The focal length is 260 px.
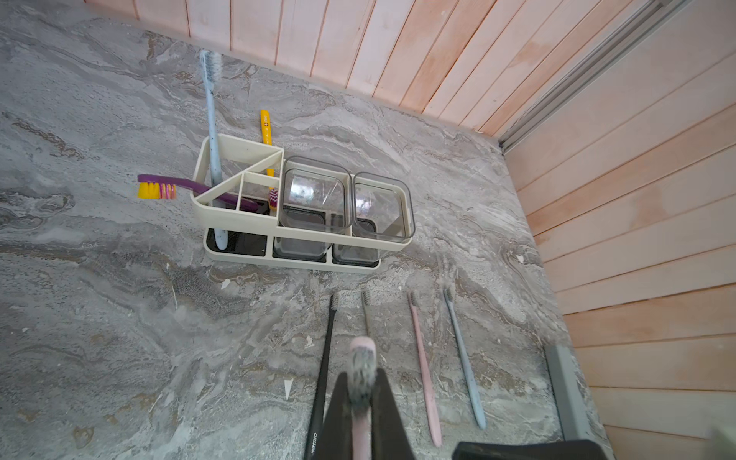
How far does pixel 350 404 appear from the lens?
0.09 m

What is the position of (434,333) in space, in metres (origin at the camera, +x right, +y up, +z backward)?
(0.108, -0.136, -0.381)

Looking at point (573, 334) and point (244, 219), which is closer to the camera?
point (244, 219)

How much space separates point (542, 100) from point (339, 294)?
0.66m

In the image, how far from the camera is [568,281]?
569 millimetres

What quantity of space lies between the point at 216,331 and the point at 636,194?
0.72 meters

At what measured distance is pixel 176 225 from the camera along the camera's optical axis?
0.989ft

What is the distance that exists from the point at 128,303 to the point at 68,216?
0.11m

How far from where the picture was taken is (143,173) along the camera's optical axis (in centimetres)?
31.3

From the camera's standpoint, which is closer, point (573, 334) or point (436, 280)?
point (436, 280)

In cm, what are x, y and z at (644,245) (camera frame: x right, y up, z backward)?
(51.8, -1.6, -47.0)

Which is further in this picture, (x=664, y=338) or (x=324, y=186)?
(x=664, y=338)

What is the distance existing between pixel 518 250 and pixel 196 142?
598 millimetres

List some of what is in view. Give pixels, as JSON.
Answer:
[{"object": "cream-white toothbrush holder", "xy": [302, 238]}, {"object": "pink toothbrush", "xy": [363, 347]}]

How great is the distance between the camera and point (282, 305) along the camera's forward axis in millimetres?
314

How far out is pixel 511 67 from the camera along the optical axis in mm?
545

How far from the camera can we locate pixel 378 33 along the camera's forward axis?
0.46 meters

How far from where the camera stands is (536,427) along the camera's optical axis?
390mm
